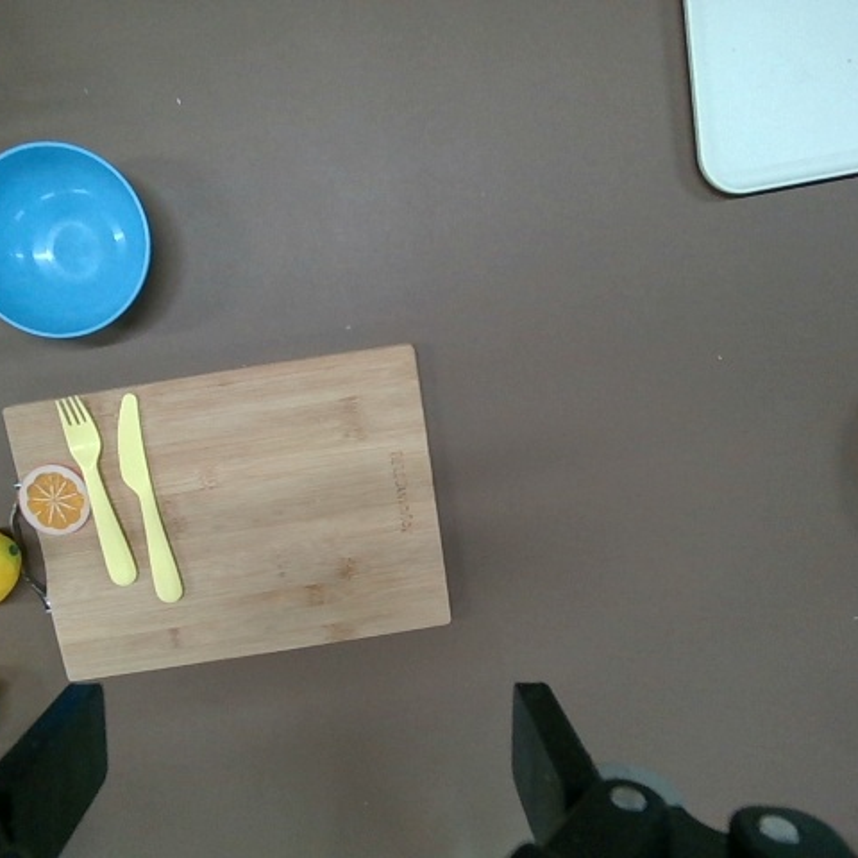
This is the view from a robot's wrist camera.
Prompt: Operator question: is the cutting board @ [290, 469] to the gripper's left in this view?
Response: yep

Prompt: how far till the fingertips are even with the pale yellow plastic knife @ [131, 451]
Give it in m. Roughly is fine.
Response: approx. 0.39 m

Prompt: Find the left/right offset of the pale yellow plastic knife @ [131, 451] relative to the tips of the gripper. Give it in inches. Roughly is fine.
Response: left 7 in

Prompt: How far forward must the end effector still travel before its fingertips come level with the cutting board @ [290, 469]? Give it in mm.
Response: approx. 396 mm

